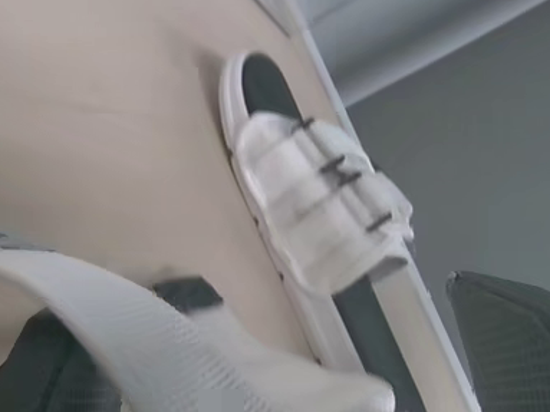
Query: What's the minimum gripper opening that fits around the white woven strap seen at x=335, y=217? In cm, please. Tell me briefly.
Result: 7.1 centimeters
Query: Depth of the white woven strap seen at x=335, y=217 from the viewer? In cm, please. Tell me briefly.
Result: Estimated at 30.5 centimeters.
Query: Need to know how long the white woven strap seen at x=335, y=217 is before moving on. In cm, please. Tell me briefly.
Result: Estimated 10.7 centimeters.
